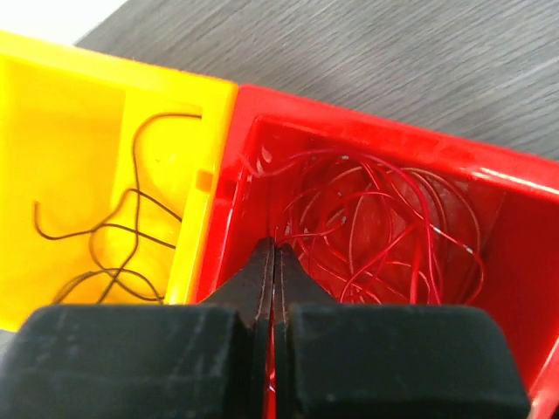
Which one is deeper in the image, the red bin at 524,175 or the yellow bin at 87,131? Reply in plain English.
Of the yellow bin at 87,131 and the red bin at 524,175, the one sitting further away is the yellow bin.

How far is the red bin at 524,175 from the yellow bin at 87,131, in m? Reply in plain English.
In the real scene, the red bin at 524,175 and the yellow bin at 87,131 are separated by 0.223 m, point to point.

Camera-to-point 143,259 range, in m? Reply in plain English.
The distance from the camera to point 143,259 is 0.226 m.

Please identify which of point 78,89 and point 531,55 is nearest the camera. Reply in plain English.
Between point 78,89 and point 531,55, the one closer to the camera is point 531,55.

